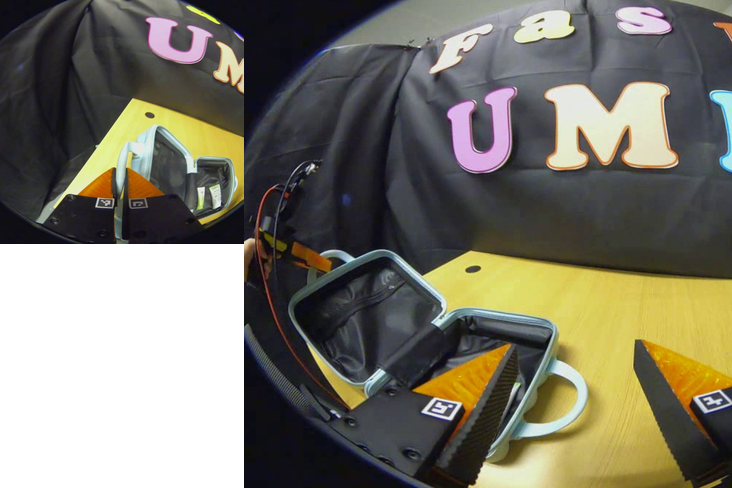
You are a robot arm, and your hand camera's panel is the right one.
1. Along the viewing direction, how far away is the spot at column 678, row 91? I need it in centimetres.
33.7 centimetres
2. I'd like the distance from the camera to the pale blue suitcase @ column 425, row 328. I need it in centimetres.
40.1 centimetres
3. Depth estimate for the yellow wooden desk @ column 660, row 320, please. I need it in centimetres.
36.7 centimetres
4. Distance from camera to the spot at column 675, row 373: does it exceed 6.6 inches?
Nope
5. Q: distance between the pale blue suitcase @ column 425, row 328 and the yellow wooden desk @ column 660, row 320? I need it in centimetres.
47.5 centimetres
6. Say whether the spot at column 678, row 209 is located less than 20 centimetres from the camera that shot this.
Nope
